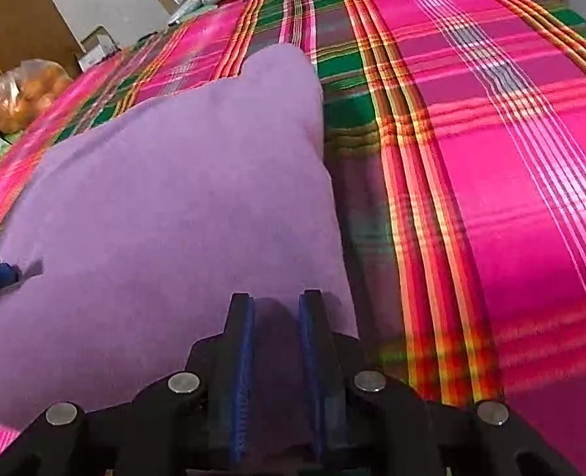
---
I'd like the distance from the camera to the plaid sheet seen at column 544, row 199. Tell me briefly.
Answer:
Maybe 16.4 cm.
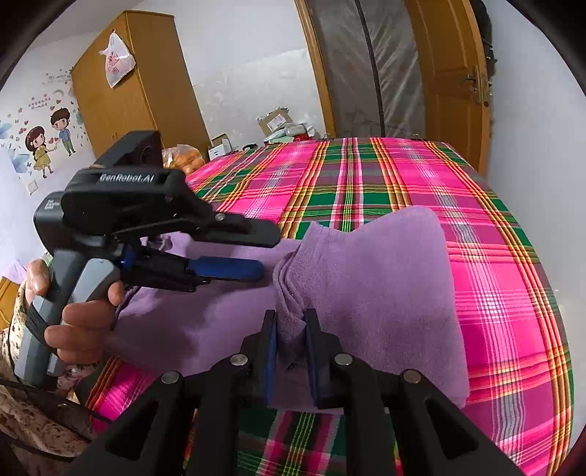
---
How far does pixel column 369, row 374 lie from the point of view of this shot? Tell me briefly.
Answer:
Around 7.0 cm.
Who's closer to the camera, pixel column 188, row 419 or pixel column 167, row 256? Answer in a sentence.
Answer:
The nearer one is pixel column 188, row 419.
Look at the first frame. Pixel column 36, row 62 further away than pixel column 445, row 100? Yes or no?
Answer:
yes
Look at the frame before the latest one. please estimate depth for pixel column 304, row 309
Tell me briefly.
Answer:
11.6 cm or so.
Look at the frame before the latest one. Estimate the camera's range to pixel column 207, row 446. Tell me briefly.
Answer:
7.0 cm from the camera.
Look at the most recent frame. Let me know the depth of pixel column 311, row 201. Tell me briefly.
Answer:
Close to 31.2 cm.
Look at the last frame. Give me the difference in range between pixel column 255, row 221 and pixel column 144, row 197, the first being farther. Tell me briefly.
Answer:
4.6 cm behind.
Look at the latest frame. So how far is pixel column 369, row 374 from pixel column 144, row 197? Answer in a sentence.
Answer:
I get 12.6 cm.
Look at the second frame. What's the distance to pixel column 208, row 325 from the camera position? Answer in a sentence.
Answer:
I'd estimate 17.8 cm.
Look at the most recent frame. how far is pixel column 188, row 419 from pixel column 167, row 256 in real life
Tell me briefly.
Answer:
Approximately 13.7 cm.
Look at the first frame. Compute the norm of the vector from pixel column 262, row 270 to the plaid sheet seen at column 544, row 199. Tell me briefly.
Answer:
Close to 13.6 cm.
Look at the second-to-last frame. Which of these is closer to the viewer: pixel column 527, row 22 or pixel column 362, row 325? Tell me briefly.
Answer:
Pixel column 362, row 325, it seems.
